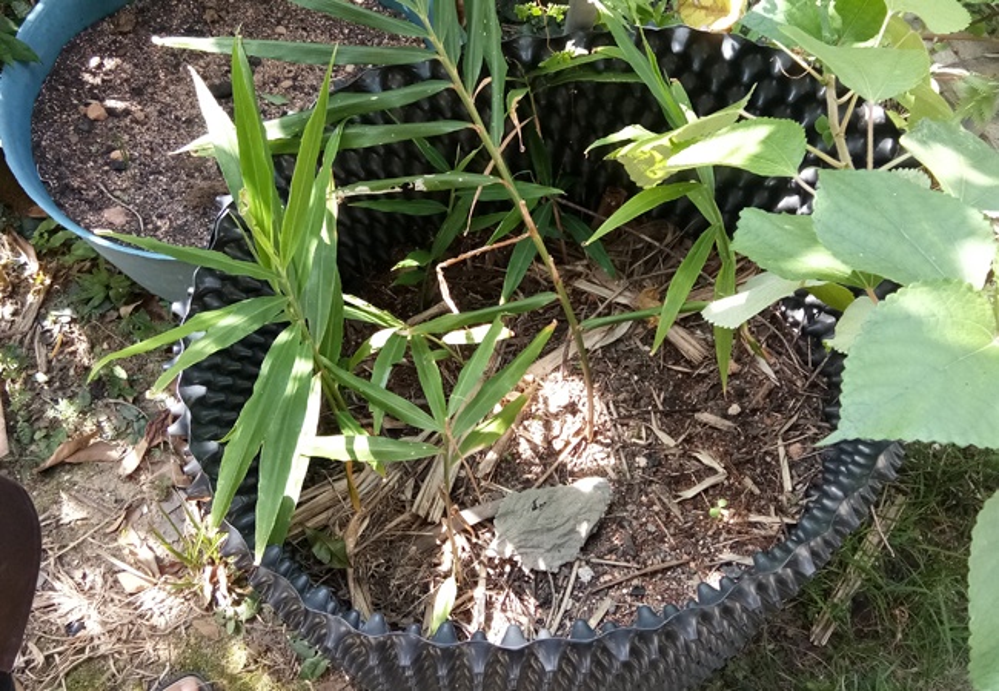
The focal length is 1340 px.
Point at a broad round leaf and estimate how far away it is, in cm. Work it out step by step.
Position in the image: (901, 229)
Edge pixels: (815, 200), (992, 258)
Apparent size = √((992 − 815)² + (258 − 200)²) = 186 px
Physical size ≈ 9.5 cm
Distance = focal length × physical size / apparent size = 1340 × 9.5 / 186 = 68.4 cm
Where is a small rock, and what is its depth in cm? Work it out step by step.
Position in the image: (550, 522)
Edge pixels: (494, 550), (609, 492)
Apparent size = √((609 − 494)² + (550 − 492)²) = 129 px
Physical size ≈ 10.0 cm
Distance = focal length × physical size / apparent size = 1340 × 10.0 / 129 = 103.9 cm
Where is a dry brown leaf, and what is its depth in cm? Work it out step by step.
Position in the image: (66, 450)
Edge pixels: (36, 472), (96, 432)
Apparent size = √((96 − 36)² + (472 − 432)²) = 72 px
Physical size ≈ 6.6 cm
Distance = focal length × physical size / apparent size = 1340 × 6.6 / 72 = 122.8 cm
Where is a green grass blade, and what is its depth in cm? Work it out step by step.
Position in the image: (303, 49)
Edge pixels: (152, 40), (432, 56)
Apparent size = √((432 − 152)² + (56 − 40)²) = 280 px
Physical size ≈ 19.7 cm
Distance = focal length × physical size / apparent size = 1340 × 19.7 / 280 = 94.3 cm
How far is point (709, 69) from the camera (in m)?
1.002
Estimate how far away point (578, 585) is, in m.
1.018
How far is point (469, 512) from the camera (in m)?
1.049
